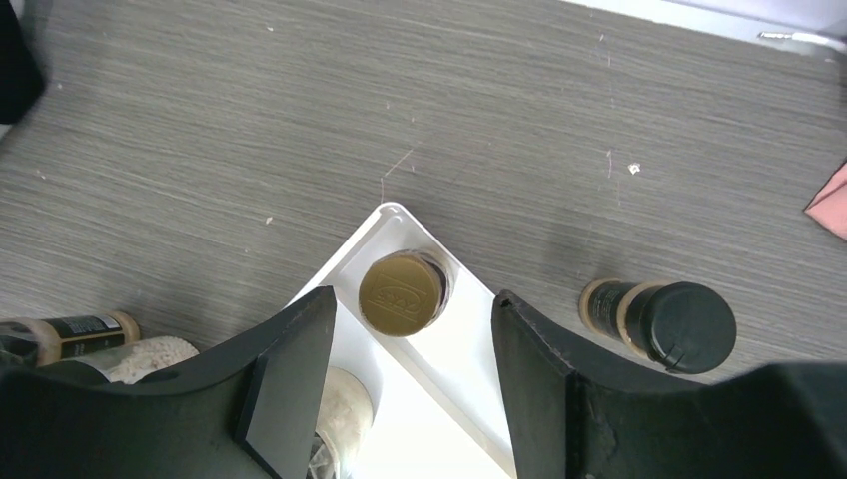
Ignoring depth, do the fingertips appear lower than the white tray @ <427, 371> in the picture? no
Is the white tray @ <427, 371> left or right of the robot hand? right
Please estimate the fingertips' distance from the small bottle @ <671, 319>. about 4.9 in
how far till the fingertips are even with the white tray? about 1.7 in
